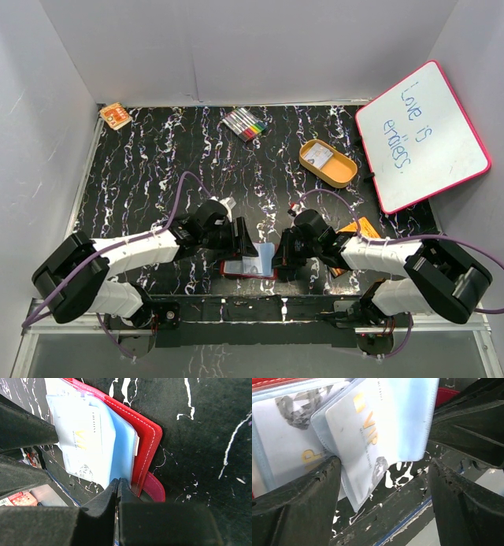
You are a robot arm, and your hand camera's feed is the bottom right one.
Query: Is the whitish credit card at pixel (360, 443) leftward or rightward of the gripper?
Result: left
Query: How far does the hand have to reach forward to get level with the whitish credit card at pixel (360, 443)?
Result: 1.4 cm
